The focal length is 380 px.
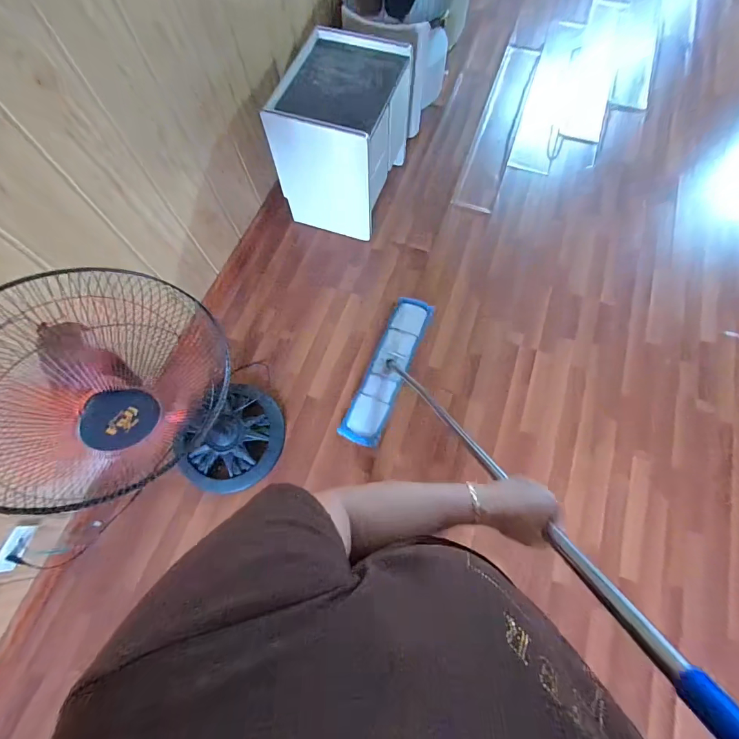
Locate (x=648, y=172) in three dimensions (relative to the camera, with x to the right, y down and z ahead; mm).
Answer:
(1256, -887, 1700)

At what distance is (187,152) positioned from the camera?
1.18 metres

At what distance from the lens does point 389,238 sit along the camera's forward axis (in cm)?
165.9

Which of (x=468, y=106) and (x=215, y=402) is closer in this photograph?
(x=215, y=402)

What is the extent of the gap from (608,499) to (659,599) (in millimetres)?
309

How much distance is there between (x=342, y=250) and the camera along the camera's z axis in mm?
1656

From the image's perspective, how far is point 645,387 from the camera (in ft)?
4.58

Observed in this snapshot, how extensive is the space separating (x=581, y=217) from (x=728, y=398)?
0.91 m

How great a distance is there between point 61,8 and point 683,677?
134.0 cm

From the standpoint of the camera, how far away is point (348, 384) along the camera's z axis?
56.29 inches

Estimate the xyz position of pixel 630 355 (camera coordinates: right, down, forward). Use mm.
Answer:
(988, -53, 1433)

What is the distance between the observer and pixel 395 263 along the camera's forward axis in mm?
1582

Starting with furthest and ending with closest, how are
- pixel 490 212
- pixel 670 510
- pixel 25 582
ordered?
pixel 490 212 → pixel 670 510 → pixel 25 582

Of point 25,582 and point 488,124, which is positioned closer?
point 25,582

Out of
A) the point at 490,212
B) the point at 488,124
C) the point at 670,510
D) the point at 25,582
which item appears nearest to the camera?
the point at 25,582

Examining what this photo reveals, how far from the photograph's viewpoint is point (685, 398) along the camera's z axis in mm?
1377

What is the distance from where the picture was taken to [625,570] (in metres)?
1.21

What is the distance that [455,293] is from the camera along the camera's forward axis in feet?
4.90

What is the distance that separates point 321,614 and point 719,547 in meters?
1.63

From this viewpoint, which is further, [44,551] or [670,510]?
[670,510]

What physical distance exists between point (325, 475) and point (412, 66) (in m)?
1.60

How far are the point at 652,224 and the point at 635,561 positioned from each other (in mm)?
1324

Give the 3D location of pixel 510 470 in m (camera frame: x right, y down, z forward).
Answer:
(0.483, 0.348, 1.301)
